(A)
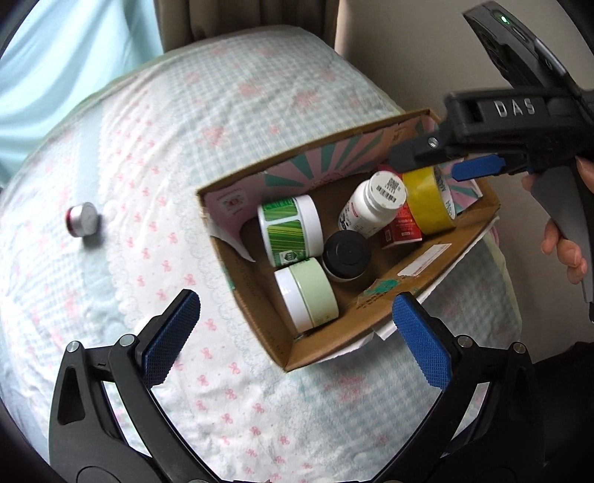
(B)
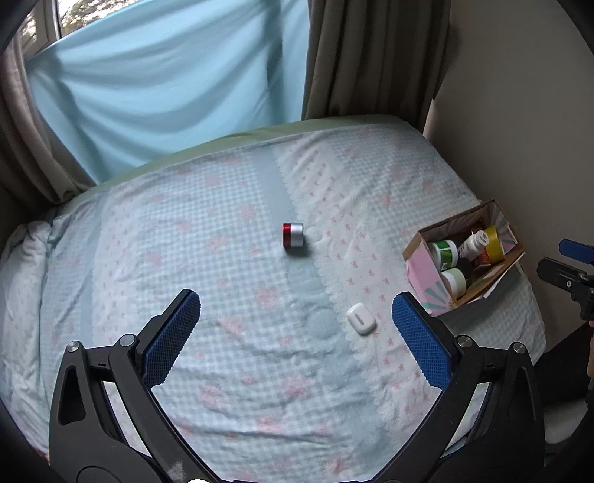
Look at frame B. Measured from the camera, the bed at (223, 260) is 48.4 cm away.
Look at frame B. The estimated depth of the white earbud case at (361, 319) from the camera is 40.2 cm.
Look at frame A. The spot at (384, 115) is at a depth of 36.5 cm.
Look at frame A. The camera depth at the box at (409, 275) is 20.9 cm.
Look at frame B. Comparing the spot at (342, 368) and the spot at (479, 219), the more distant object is the spot at (479, 219).
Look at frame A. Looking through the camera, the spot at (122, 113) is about 33.9 cm away.
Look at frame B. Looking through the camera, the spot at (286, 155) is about 66.7 cm away.
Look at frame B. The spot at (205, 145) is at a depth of 71.1 cm.
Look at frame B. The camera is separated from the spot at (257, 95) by 86.1 cm.
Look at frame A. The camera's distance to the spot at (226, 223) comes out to 23.1 cm.
